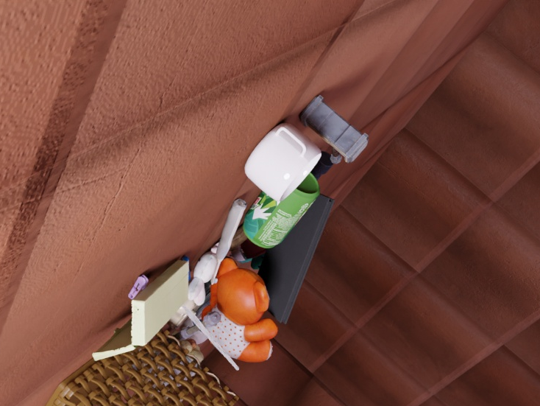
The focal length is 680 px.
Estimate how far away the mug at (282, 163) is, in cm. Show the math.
Opposite edges: (303, 135), (258, 189)
Actual size across the view ~ 9.5 cm
Size in pixels = sqrt((303 - 258)**2 + (189 - 135)**2) = 70 px
Distance from the camera = focal length * actual size / size in pixels = 680 * 9.5 / 70 = 92.3 cm
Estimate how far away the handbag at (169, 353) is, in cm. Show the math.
Opposite edges: (133, 357), (203, 356)
Actual size across the view ~ 16.0 cm
Size in pixels = sqrt((203 - 133)**2 + (357 - 356)**2) = 70 px
Distance from the camera = focal length * actual size / size in pixels = 680 * 16.0 / 70 = 155.4 cm
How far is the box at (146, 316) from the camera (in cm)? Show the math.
Opposite edges: (188, 264), (95, 360)
Actual size across the view ~ 19.3 cm
Size in pixels = sqrt((188 - 95)**2 + (360 - 264)**2) = 134 px
Distance from the camera = focal length * actual size / size in pixels = 680 * 19.3 / 134 = 97.9 cm
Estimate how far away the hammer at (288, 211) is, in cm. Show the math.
Opposite edges: (331, 154), (250, 254)
Actual size across the view ~ 25.6 cm
Size in pixels = sqrt((331 - 250)**2 + (254 - 154)**2) = 129 px
Distance from the camera = focal length * actual size / size in pixels = 680 * 25.6 / 129 = 134.9 cm
